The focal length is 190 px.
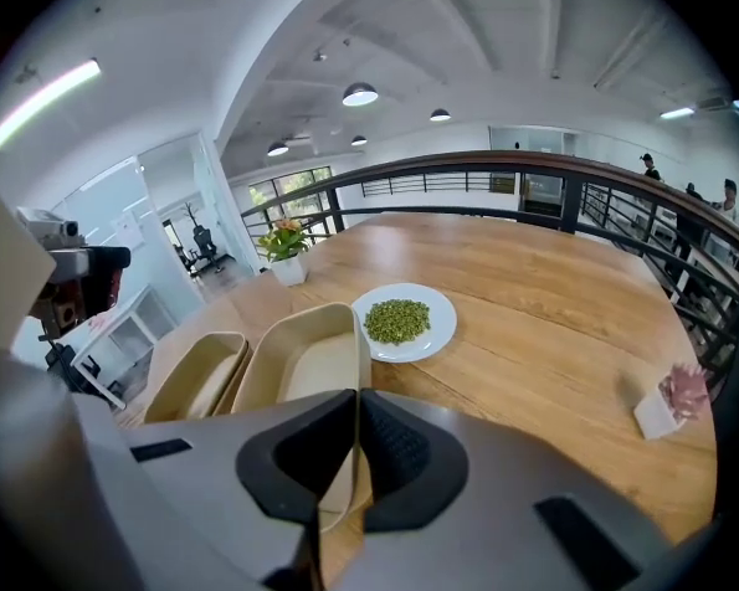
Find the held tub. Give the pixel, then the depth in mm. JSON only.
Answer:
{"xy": [301, 369], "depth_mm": 174}

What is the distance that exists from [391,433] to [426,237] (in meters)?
0.51

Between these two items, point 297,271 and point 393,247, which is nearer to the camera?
point 297,271

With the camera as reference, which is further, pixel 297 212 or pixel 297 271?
pixel 297 212

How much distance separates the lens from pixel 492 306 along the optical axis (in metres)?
0.25

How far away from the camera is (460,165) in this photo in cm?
62.0

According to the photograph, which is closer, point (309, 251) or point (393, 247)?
point (393, 247)

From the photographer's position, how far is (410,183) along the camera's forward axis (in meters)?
5.65

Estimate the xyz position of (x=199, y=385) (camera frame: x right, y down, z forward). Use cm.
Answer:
(-24.8, 13.2, 19.8)

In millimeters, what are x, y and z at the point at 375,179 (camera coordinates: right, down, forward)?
(36, -624, 912)

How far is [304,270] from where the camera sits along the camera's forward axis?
0.42m

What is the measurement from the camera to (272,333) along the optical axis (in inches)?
6.95

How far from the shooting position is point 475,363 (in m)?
0.19

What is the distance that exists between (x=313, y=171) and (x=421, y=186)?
3.49 m

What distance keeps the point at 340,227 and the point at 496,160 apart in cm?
106.4

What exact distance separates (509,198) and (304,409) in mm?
5332

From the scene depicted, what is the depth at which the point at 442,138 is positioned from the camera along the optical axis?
430.2 cm

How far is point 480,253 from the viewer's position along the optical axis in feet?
1.26
